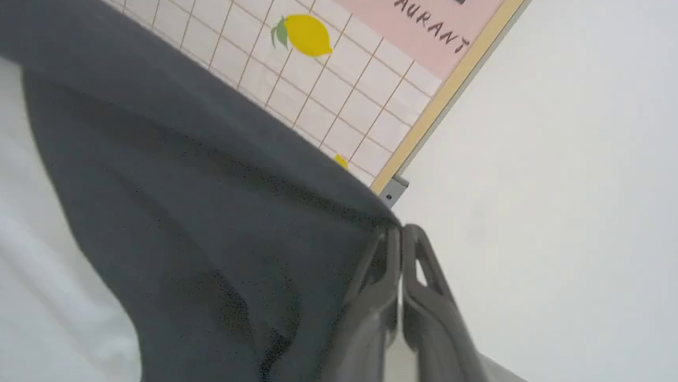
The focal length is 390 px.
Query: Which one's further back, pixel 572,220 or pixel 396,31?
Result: pixel 572,220
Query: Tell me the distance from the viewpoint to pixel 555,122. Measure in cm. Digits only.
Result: 59.5
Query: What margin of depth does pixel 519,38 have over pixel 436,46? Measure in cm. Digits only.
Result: 9.9
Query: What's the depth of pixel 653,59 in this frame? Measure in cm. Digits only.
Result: 50.8
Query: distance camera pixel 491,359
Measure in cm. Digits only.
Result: 84.0
